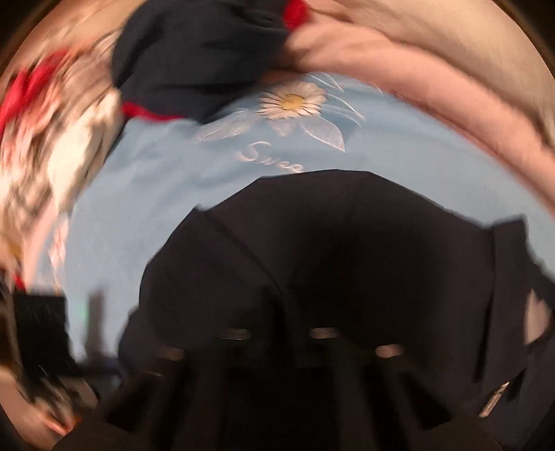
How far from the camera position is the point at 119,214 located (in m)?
0.24

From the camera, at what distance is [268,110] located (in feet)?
0.83

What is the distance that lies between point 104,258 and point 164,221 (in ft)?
0.38

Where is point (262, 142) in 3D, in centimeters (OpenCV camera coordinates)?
(-1.7, -10.9, 23.7)

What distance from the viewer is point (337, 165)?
0.21 meters

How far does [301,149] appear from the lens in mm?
226

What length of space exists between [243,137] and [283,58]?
13.7cm

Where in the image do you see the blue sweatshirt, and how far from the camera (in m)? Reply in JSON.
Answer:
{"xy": [156, 194], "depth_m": 0.243}

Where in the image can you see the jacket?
(347, 243)

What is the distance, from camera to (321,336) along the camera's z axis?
0.08 metres

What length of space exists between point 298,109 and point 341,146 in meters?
0.08

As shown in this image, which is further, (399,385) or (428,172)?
(428,172)

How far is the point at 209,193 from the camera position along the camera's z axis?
0.23m

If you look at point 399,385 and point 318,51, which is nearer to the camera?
point 399,385

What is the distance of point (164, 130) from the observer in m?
0.28

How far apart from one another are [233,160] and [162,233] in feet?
0.38

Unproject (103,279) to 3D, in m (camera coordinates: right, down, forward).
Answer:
(-0.228, 0.058, 0.213)

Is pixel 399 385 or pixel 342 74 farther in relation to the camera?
pixel 342 74

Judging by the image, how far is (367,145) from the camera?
0.698ft
